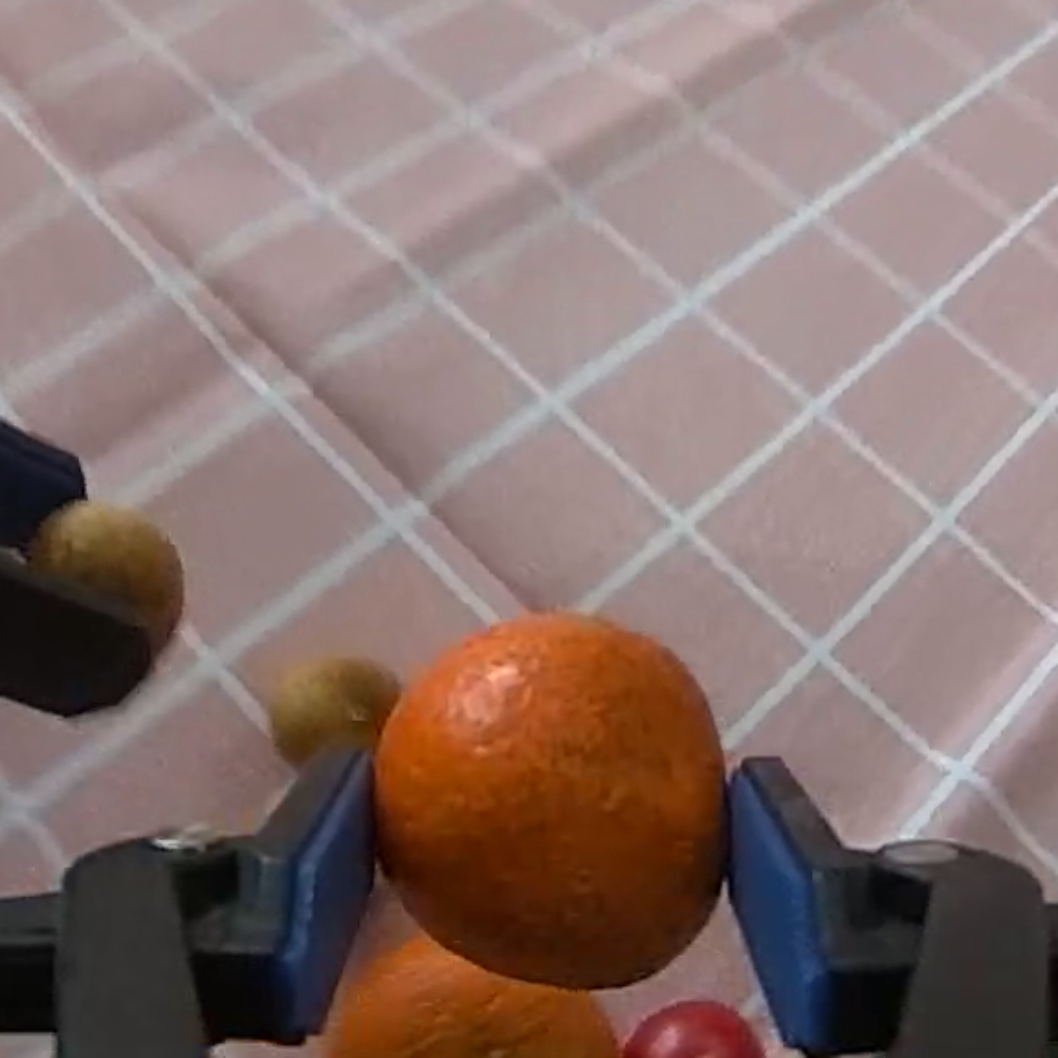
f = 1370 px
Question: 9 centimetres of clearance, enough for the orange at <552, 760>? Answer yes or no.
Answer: Yes.

